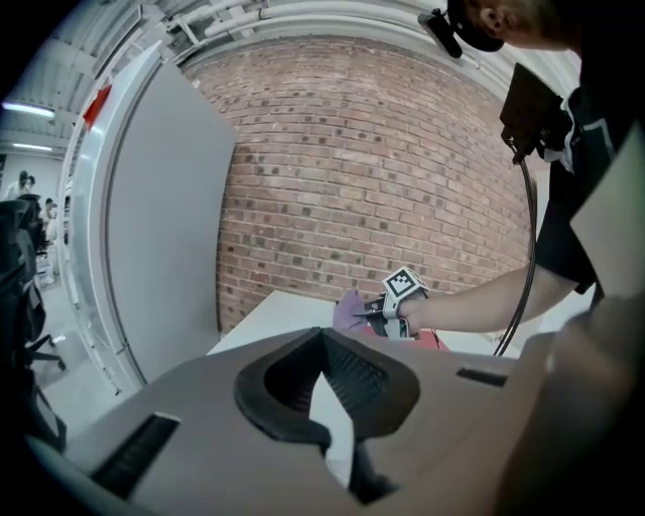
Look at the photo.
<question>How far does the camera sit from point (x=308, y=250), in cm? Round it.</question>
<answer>70 cm</answer>
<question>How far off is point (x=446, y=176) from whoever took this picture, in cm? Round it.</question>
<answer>58 cm</answer>
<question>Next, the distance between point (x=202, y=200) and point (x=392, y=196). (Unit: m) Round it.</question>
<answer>0.82 m</answer>
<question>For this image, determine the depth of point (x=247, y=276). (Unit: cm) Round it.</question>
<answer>74 cm</answer>
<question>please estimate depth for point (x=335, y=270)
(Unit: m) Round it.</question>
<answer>0.70 m</answer>
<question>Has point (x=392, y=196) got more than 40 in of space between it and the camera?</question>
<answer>no</answer>
